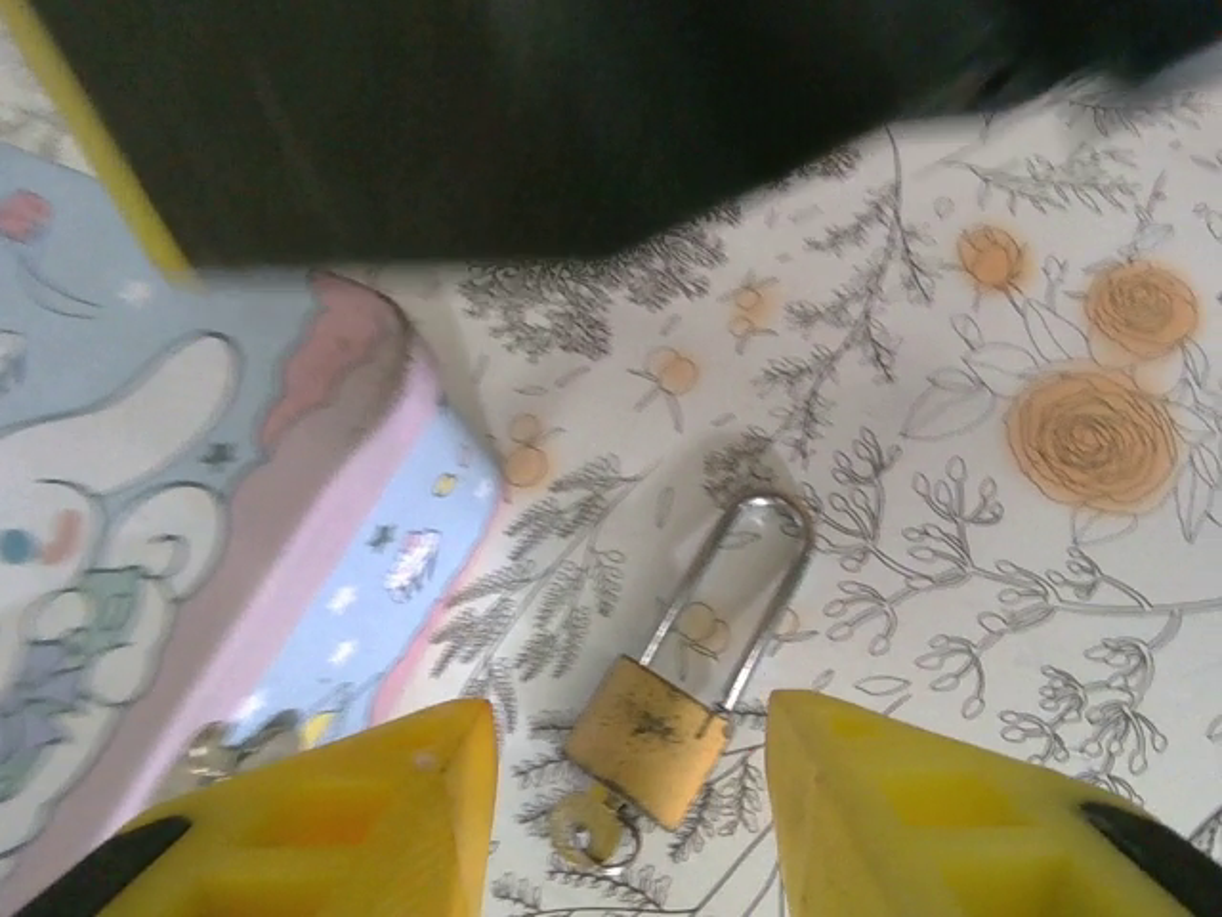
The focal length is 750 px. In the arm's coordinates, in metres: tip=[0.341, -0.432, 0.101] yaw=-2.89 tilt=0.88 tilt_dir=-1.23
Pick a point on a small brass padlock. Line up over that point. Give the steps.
Small brass padlock: at (659, 736)
Where the gripper would land: (665, 755)
Offset right in the picture ≈ -0.001 m
Offset up in the picture ≈ 0.003 m
Picture right, in the arm's axes = (cos(yaw), sin(yaw)) = (cos(-2.89), sin(-2.89)) = (-0.969, -0.249)
Picture up, in the arm's axes = (-sin(yaw), cos(yaw)) = (0.249, -0.969)
Move = offset right · picture right + offset up · picture up = -0.001 · (-0.969, -0.249) + 0.003 · (0.249, -0.969) = (0.002, -0.003) m
New position = tip + move = (0.341, -0.432) + (0.002, -0.003) = (0.343, -0.435) m
Distance to move = √(0.002² + (-0.003)²) = 0.004 m
Lined up before the move (within 0.02 m)? 0.004 < 0.02, so yes
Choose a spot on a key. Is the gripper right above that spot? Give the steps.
Key: at (592, 831)
Where the gripper would land: (665, 755)
Offset right in the picture ≈ -0.017 m
Offset up in the picture ≈ -0.015 m
Picture right, in the arm's axes = (cos(yaw), sin(yaw)) = (cos(-2.89), sin(-2.89)) = (-0.969, -0.249)
Picture up, in the arm's axes = (-sin(yaw), cos(yaw)) = (0.249, -0.969)
Move = offset right · picture right + offset up · picture up = -0.017 · (-0.969, -0.249) + (-0.015) · (0.249, -0.969) = (0.013, 0.019) m
New position = tip + move = (0.341, -0.432) + (0.013, 0.019) = (0.354, -0.413) m
Distance to move = √(0.013² + 0.019²) = 0.023 m
Lined up (within 0.02 m)? 0.023 ≥ 0.02, so no
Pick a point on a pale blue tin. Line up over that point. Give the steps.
Pale blue tin: at (230, 554)
Where the gripper would land: (665, 755)
Offset right in the picture ≈ -0.064 m
Offset up in the picture ≈ 0.027 m
Picture right, in the arm's axes = (cos(yaw), sin(yaw)) = (cos(-2.89), sin(-2.89)) = (-0.969, -0.249)
Picture up, in the arm's axes = (-sin(yaw), cos(yaw)) = (0.249, -0.969)
Move = offset right · picture right + offset up · picture up = -0.064 · (-0.969, -0.249) + 0.027 · (0.249, -0.969) = (0.069, -0.010) m
New position = tip + move = (0.341, -0.432) + (0.069, -0.010) = (0.410, -0.442) m
Distance to move = √(0.069² + (-0.010)²) = 0.070 m
Lined up before the move (within 0.02 m)? 0.070 ≥ 0.02, so no
